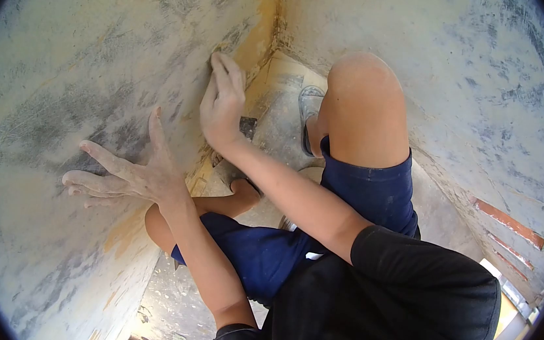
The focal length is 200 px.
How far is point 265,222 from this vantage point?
908 mm

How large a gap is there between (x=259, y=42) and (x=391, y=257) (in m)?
0.553

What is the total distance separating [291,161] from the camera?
826 mm

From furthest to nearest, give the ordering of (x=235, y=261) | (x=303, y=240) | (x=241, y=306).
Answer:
(x=303, y=240), (x=235, y=261), (x=241, y=306)

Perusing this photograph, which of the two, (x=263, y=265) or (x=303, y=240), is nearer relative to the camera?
(x=263, y=265)

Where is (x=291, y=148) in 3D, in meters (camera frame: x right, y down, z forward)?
(0.079, -0.088, 0.813)

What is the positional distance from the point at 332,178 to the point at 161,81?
301 mm

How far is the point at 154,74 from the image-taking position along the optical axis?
0.604ft

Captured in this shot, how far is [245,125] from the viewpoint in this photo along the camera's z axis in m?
0.762

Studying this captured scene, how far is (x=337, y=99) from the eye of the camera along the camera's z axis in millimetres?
235

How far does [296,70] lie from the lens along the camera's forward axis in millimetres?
718

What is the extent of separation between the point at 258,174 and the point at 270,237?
0.562ft

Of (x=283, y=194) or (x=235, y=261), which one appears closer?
(x=283, y=194)

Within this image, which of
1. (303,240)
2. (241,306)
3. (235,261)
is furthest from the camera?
(303,240)

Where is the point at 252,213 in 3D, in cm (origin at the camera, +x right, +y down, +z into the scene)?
(-8.5, 19.3, 87.6)

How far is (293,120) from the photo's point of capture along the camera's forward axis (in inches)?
30.72

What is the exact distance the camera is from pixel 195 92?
329 millimetres

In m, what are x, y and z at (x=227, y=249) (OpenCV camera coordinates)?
(-0.089, 0.162, 0.381)

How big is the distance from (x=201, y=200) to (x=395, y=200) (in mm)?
452

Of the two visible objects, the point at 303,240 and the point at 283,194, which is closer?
the point at 283,194

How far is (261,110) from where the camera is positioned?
2.502ft

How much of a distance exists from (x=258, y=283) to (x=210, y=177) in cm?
56.6

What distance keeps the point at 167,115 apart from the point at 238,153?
0.135 meters
